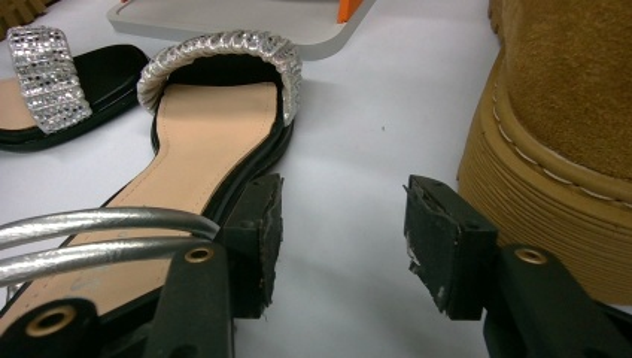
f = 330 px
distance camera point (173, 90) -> 7.9 inches
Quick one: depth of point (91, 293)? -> 2.8 inches
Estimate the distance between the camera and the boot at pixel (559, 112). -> 3.4 inches
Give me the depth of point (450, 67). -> 7.8 inches
